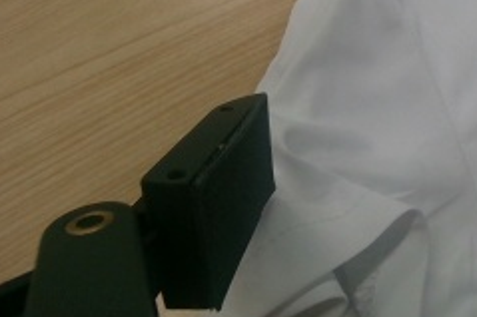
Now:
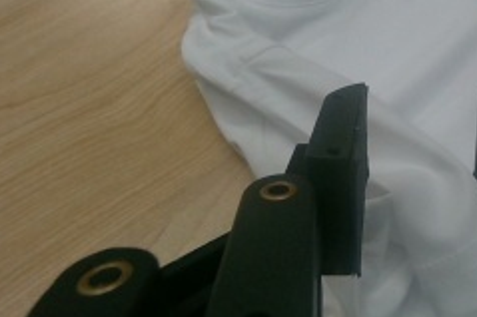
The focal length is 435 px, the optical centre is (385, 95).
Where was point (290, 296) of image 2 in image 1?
on the gripper
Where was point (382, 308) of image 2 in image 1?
out of view
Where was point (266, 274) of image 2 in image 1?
on the gripper
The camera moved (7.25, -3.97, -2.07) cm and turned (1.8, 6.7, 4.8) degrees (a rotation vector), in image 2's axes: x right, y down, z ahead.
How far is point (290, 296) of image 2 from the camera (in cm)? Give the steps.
In image 1: it moves with the camera, so can't triangulate
Depth by eye ≈ 5.1 cm
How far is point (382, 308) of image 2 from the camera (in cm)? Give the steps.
In image 1: out of view, so can't triangulate
Depth by eye ≈ 15.3 cm
